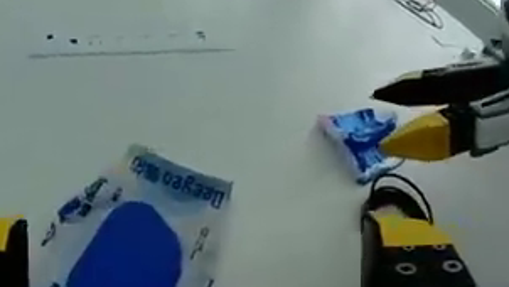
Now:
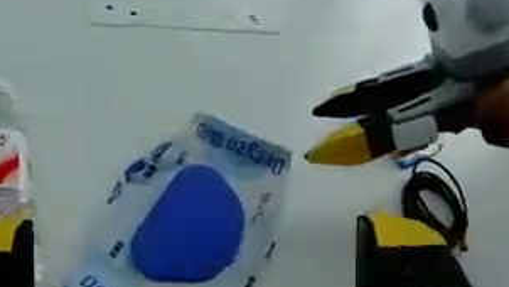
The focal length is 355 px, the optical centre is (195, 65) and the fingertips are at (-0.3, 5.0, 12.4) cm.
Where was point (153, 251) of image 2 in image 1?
out of view
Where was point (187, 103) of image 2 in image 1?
[126, 134]
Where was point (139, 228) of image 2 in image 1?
[73, 269]
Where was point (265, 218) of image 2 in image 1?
[204, 253]
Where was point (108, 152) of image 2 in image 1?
[44, 192]
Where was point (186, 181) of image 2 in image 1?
[121, 219]
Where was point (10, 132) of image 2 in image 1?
out of view
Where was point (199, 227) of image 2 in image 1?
[135, 265]
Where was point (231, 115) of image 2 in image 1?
[170, 145]
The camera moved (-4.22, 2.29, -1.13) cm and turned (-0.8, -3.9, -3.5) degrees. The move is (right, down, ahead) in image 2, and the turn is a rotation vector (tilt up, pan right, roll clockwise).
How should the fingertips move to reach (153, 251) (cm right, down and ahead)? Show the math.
Same point in image 1: out of view, so can't triangulate
Estimated depth ≈ 22.7 cm
Right of the camera ≈ -3.0 cm
Down from the camera ≈ 13.2 cm
Offset = (right, down, depth) - fingertips = (-3.0, 13.2, 22.7) - (-0.3, 5.0, 12.4) = (-2.7, 8.2, 10.3) cm
Between the fingers? no
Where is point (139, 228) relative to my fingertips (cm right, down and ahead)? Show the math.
Same point in image 1: (73, 269)
Lens distortion: too large to triangulate
Estimated depth ≈ 23.9 cm
Right of the camera ≈ -4.1 cm
Down from the camera ≈ 12.0 cm
Offset = (right, down, depth) - fingertips = (-4.1, 12.0, 23.9) - (-0.3, 5.0, 12.4) = (-3.8, 7.0, 11.5) cm
Between the fingers? no
